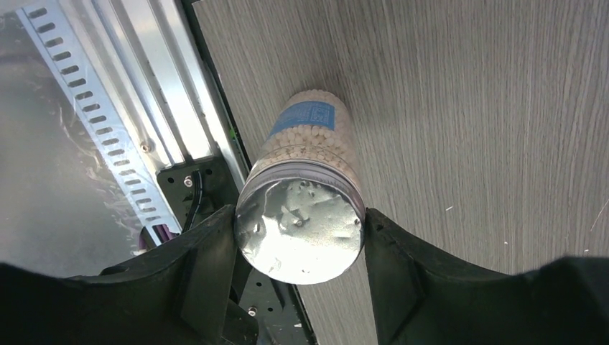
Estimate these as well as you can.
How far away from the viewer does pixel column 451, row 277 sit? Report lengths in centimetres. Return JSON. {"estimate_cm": 6.3}
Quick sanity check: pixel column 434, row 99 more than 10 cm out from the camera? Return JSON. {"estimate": true}
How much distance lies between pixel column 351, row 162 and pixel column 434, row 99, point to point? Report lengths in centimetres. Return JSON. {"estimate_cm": 13.6}
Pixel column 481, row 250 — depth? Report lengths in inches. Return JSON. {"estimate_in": 11.9}
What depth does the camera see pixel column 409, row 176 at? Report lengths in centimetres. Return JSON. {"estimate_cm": 27.5}
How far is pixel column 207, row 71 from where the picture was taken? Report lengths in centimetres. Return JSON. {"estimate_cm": 25.7}
